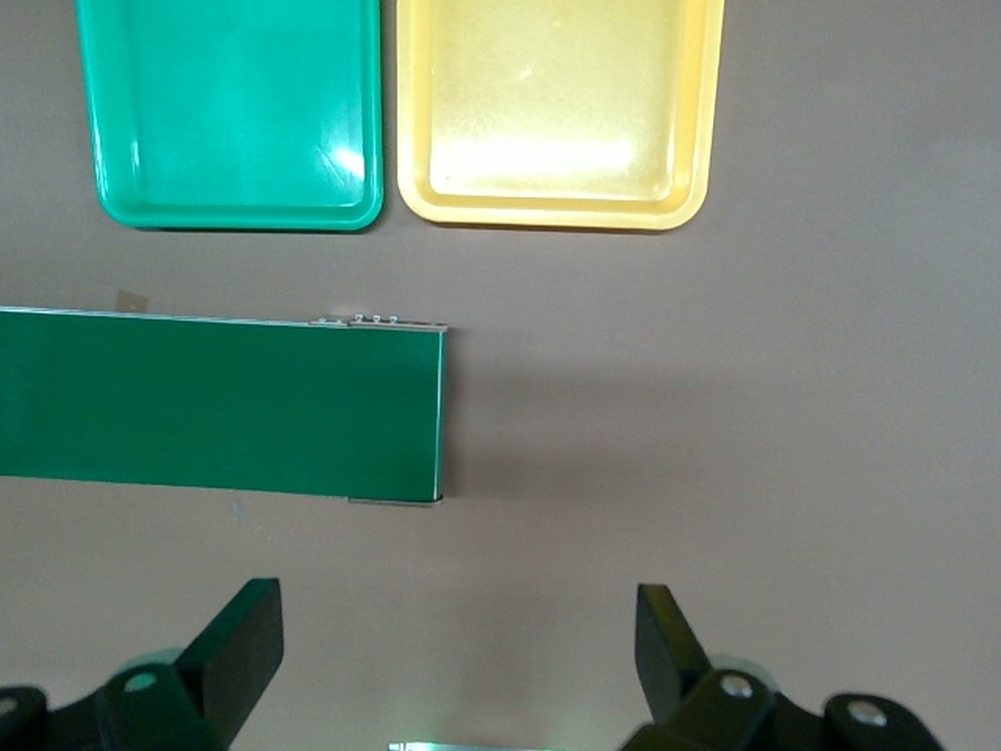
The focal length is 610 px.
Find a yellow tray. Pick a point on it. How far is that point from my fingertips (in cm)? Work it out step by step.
Where the fingertips would meet: pixel (464, 598), depth ≈ 16.4 cm
Yellow tray: pixel (557, 113), depth ≈ 53.1 cm
Forward = object depth − fingertip depth = 53.1 − 16.4 = 36.7 cm
Right of the fingertips ≈ 5.8 cm
Down from the fingertips ≈ -29.3 cm
Distance = √(forward² + right² + down²) = √(36.7² + 5.8² + (-29.3)²) = 47.3 cm
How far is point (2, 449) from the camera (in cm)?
52.5
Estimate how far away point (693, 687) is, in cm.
11.0
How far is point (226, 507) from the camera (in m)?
0.610
